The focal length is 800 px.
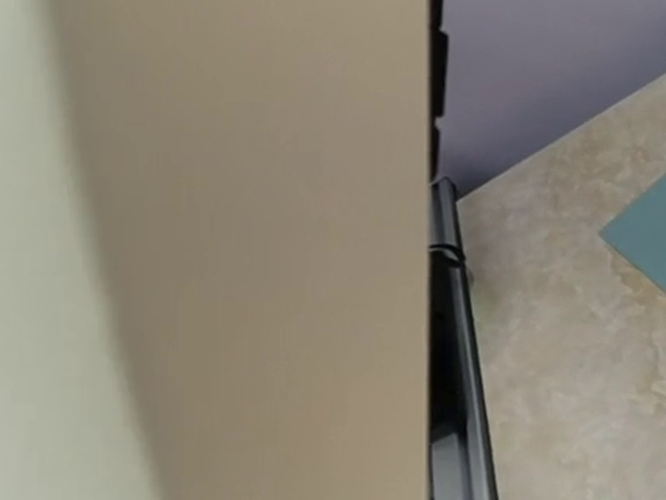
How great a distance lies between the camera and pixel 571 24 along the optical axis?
69.7 centimetres

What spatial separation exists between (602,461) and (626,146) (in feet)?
0.967

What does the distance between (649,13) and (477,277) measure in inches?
11.74

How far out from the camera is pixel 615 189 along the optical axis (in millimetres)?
609

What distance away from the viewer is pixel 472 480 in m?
0.511

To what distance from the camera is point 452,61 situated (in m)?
0.729

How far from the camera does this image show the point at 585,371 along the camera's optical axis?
0.506 m

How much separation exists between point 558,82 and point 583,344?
31.1cm

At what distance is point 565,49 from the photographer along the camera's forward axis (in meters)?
0.713

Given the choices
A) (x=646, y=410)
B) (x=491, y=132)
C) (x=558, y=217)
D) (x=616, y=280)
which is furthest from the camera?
(x=491, y=132)

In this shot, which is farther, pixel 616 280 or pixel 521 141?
pixel 521 141

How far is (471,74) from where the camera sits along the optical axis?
0.735m

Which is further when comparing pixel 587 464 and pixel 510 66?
pixel 510 66

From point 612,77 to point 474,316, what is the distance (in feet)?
0.941

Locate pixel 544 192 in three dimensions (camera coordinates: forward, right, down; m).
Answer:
(0.669, 0.182, -0.048)

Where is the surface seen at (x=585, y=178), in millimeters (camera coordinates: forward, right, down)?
(645, 211, -59)

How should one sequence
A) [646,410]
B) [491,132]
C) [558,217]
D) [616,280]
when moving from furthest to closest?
[491,132]
[558,217]
[616,280]
[646,410]

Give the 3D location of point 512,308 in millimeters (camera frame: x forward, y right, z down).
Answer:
(599, 136, 45)

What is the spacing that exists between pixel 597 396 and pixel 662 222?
14.5 cm

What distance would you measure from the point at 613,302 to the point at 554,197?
0.496ft

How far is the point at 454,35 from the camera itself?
71.4cm

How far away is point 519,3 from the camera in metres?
0.690
